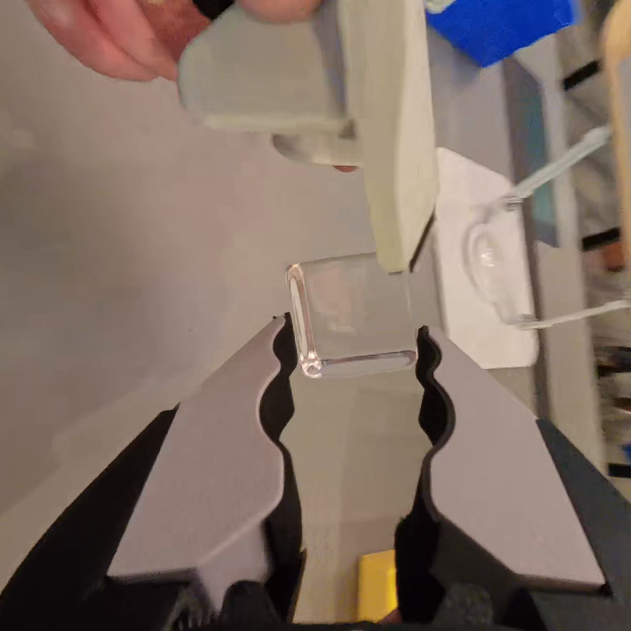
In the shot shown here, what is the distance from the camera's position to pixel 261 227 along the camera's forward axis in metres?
0.304

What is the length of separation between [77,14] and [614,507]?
185 mm

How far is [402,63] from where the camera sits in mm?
90

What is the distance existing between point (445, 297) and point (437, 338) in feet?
0.991

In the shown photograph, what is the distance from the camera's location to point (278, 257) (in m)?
0.307

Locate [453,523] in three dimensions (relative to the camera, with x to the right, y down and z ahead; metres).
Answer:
(0.023, 0.034, 0.064)

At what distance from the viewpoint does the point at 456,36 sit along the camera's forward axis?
491 millimetres

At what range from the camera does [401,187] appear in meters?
0.096

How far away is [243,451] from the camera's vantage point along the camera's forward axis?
0.082 meters

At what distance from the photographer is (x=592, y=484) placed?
0.069 metres

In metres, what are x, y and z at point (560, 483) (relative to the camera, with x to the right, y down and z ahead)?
(0.044, 0.030, 0.070)

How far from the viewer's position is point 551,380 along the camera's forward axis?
0.506 meters

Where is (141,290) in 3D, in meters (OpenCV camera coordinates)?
(-0.094, -0.011, 0.250)

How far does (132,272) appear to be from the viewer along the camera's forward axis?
0.249 meters
